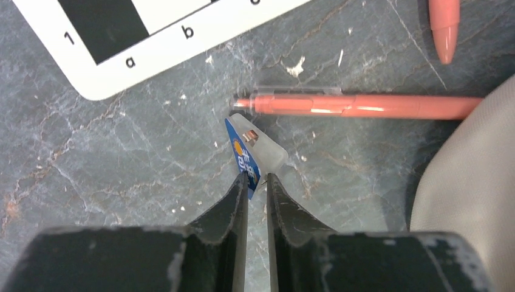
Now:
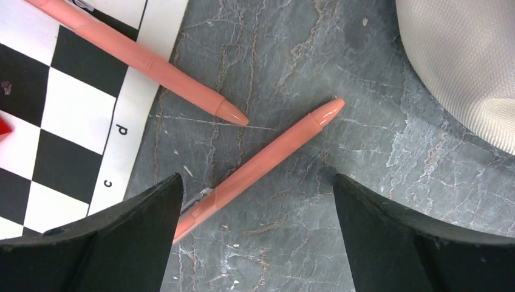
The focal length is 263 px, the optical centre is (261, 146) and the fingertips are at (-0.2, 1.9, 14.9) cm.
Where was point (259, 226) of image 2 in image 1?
[341, 157]
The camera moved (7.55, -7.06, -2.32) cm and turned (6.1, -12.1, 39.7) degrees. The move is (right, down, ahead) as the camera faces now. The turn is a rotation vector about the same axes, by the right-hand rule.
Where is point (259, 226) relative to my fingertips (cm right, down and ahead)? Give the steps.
Match in image 1: (341, 157)
Lens distortion: small
Without the rotation = (341, 157) rotated by (-6.1, 12.1, -39.7) degrees = (399, 107)
Disparity in x = 399 − 259 = 140 px
Pixels from centre = 399 − 261 = 138 px
Depth = (focal length × move right − pixels from centre × move ahead) ÷ disparity = (263 × 7.55 − 138 × (-2.32)) ÷ 140 = (1985.65 − (-320.16)) ÷ 140 = 2305.81 ÷ 140 = 16.5 cm
Right of the camera = (x − centre x) × depth ÷ focal length = (259 − 261) × 16.5 ÷ 263 = -0.1 cm
Down from the camera = (y − centre y) × depth ÷ focal length = (226 − 146) × 16.5 ÷ 263 = 5.0 cm
Offset = (right, down, depth) − fingertips = (-0.1, 5.0, 16.5) − (-0.2, 1.9, 14.9) = (0.1, 3.1, 1.6) cm
Would closing now pinch that exact spot? no
